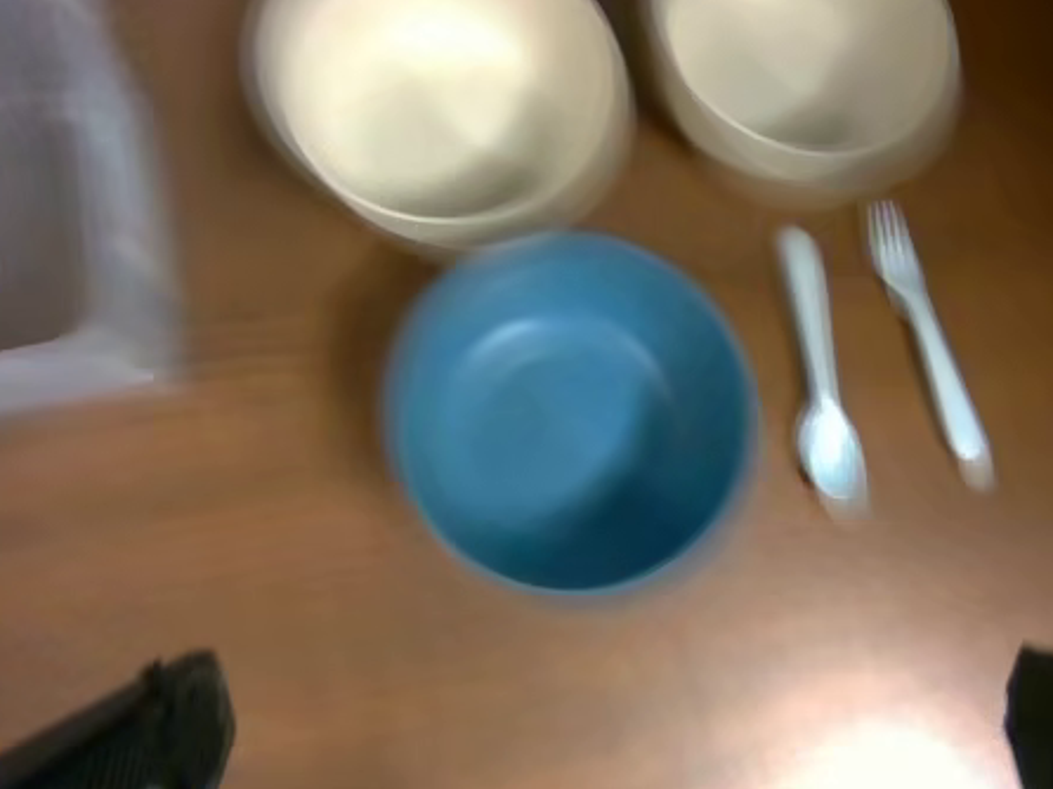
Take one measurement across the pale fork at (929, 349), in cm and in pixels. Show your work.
True span ≈ 18.4 cm
Endpoints: (875, 204), (982, 489)
Span in the image = √((982 − 875)² + (489 − 204)²) = 304 px
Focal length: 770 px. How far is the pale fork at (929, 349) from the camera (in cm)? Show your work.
Depth = focal length × true span ÷ span in the image = 770 × 18.4 ÷ 304 = 46.6 cm
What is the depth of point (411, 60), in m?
0.439
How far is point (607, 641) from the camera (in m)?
0.399
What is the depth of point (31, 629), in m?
0.359
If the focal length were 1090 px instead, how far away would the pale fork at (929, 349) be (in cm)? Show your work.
Depth = focal length × true span ÷ span in the image = 1090 × 18.4 ÷ 304 = 66.0 cm
